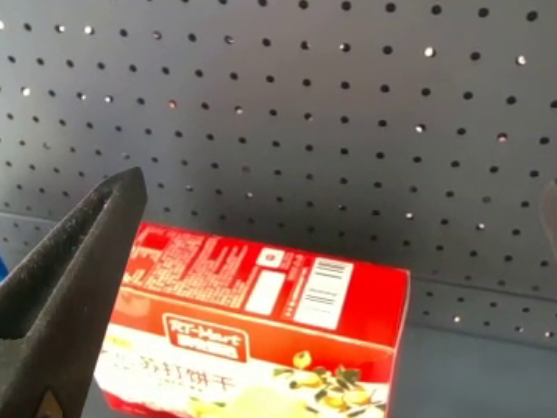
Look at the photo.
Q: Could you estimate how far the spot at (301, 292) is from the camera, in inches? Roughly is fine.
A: About 11 in.
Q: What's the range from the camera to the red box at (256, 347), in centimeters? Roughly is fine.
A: It's about 28 cm away.
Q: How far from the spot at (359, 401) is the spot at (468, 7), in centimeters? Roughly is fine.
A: My estimate is 22 cm.
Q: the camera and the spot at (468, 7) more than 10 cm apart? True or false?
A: true
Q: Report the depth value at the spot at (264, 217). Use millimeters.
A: 418 mm or so.
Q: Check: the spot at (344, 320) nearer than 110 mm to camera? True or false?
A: false
